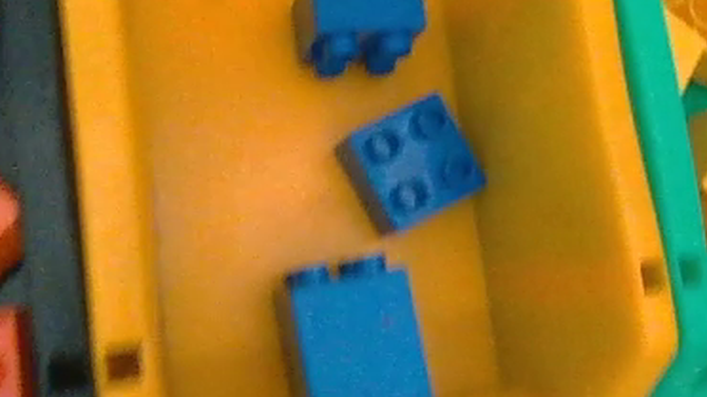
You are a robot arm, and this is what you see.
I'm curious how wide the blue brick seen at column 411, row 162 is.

around 3.5 cm

